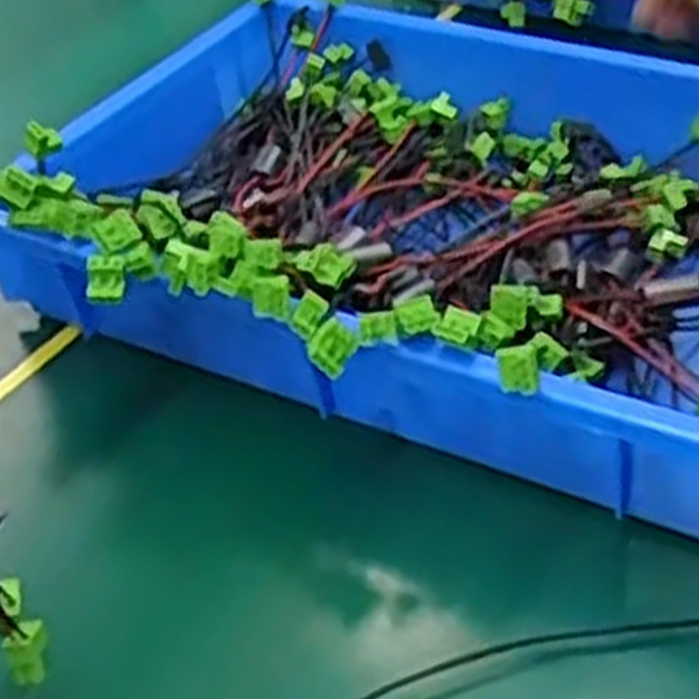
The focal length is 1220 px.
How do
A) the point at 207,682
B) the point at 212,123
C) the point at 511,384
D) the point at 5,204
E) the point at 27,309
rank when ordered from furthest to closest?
the point at 212,123 > the point at 27,309 > the point at 5,204 > the point at 207,682 > the point at 511,384

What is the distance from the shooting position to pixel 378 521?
22.21 inches

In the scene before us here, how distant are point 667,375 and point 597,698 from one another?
0.521 ft

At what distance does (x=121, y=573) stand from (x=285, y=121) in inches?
12.02

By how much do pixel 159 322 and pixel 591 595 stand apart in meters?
0.25

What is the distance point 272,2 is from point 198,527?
369mm

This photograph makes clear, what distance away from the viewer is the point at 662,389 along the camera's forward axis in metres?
0.56

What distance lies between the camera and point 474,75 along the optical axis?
2.463 ft

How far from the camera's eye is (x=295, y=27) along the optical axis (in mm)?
776

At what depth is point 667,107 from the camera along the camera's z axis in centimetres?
69.8

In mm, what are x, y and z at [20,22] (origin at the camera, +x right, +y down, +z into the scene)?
(-282, -282, 1049)

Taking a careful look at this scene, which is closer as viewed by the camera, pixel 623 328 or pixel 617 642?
pixel 617 642

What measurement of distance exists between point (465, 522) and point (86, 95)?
66.7cm

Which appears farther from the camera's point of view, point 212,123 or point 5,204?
point 212,123

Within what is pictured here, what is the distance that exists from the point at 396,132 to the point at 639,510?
1.040 ft

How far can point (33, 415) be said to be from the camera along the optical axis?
2.093 feet

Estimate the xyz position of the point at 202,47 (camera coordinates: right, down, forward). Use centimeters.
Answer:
(-9.2, -18.9, 75.6)

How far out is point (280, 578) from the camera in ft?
1.83

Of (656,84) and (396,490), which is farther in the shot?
(656,84)

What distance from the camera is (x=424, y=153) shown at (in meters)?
0.72

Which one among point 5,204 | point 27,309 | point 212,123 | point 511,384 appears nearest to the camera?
point 511,384

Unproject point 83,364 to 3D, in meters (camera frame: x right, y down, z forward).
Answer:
(-0.137, 0.007, 0.647)

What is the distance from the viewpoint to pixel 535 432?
513 millimetres
